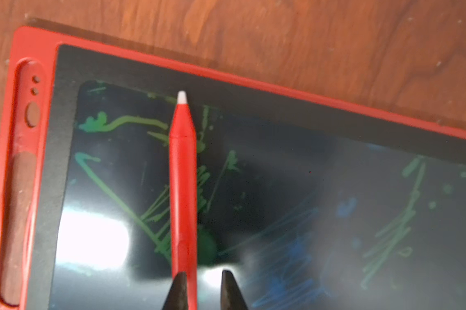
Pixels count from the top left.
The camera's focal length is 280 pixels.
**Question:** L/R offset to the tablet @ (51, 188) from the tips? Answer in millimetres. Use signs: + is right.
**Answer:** -57

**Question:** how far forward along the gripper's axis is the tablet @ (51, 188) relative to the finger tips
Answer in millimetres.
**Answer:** 17

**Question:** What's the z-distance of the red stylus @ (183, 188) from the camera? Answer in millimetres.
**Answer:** 94

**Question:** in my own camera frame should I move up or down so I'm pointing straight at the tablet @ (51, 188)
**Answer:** up

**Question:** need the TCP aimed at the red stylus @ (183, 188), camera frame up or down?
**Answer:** up

